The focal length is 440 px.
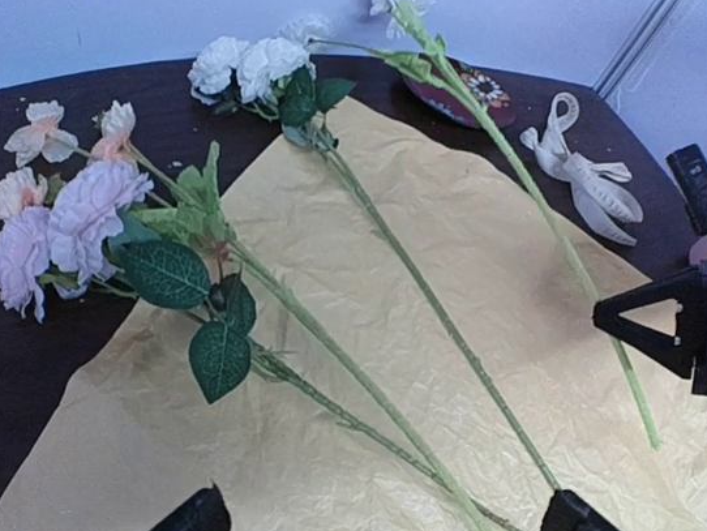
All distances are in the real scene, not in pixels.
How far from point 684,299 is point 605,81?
711mm

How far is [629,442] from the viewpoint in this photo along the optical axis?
0.295 m

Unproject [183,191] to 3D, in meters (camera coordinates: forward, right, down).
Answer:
(0.306, -0.126, -0.055)

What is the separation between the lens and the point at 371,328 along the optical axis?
30.0 cm

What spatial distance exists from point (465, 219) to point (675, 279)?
0.660 ft

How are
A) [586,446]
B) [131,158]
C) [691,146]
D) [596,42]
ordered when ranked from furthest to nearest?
[596,42] → [131,158] → [586,446] → [691,146]

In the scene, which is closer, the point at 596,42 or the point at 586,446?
the point at 586,446

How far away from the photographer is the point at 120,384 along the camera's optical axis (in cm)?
23.2

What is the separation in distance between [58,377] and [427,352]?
0.813ft

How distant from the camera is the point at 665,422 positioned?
31.1cm

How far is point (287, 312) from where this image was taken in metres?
0.291

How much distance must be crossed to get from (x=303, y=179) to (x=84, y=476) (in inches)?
10.82

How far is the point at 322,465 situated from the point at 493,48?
0.616 m

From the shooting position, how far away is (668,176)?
23.89 inches

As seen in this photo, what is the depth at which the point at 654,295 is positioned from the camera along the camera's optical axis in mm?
225

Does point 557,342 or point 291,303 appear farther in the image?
point 557,342

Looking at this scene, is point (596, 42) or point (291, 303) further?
point (596, 42)

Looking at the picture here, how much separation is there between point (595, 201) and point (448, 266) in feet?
0.746

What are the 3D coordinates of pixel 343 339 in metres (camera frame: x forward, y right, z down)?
(0.290, -0.007, 0.050)

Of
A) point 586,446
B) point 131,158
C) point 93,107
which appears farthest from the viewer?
point 93,107

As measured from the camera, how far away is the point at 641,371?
0.335m

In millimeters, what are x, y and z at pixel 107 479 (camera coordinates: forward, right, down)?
(199, -139, 116)

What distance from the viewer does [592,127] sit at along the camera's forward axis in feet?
1.979
